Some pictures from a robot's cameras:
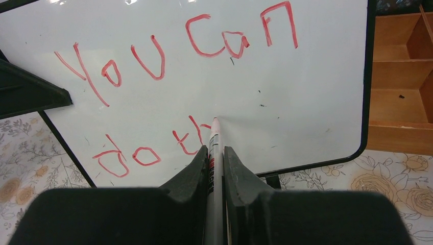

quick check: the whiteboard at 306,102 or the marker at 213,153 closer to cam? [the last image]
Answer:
marker
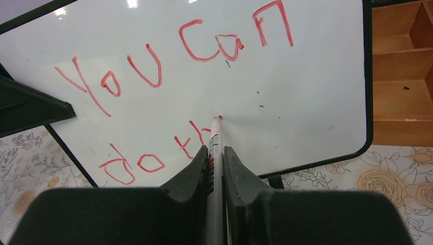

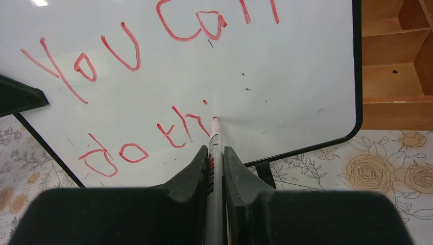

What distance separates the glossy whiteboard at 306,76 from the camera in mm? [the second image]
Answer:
192
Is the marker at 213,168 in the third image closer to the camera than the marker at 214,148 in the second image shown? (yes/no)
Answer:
yes
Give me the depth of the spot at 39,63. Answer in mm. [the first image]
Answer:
190
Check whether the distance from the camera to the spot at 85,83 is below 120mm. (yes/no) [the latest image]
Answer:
no
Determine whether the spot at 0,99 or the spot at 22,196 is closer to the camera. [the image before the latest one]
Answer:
spot at 0,99
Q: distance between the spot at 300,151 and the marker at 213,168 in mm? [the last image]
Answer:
135
